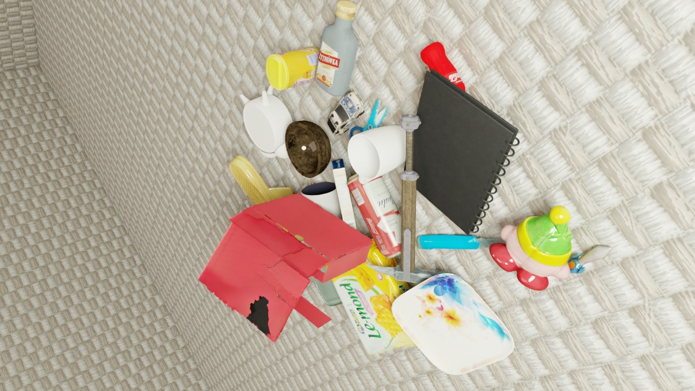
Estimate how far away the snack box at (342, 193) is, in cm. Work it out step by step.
Edges: (338, 158), (351, 226)
Real size across the line of sight ~ 14.1 cm
Apparent size = sqrt((351 - 338)**2 + (226 - 158)**2) = 69 px
Focal length ~ 500 px
Depth = focal length * real size / apparent size = 500 * 14.1 / 69 = 102.2 cm
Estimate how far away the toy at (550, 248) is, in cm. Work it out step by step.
Edges: (489, 248), (610, 249)
Real size across the line of sight ~ 16.6 cm
Apparent size = sqrt((610 - 489)**2 + (249 - 248)**2) = 121 px
Depth = focal length * real size / apparent size = 500 * 16.6 / 121 = 68.6 cm
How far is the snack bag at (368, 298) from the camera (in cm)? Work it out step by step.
Edges: (368, 251), (414, 345)
Real size across the line of sight ~ 21.6 cm
Apparent size = sqrt((414 - 368)**2 + (345 - 251)**2) = 105 px
Depth = focal length * real size / apparent size = 500 * 21.6 / 105 = 102.9 cm
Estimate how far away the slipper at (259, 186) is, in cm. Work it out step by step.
Edges: (233, 157), (291, 195)
Real size across the line of sight ~ 16.8 cm
Apparent size = sqrt((291 - 233)**2 + (195 - 157)**2) = 69 px
Depth = focal length * real size / apparent size = 500 * 16.8 / 69 = 121.7 cm
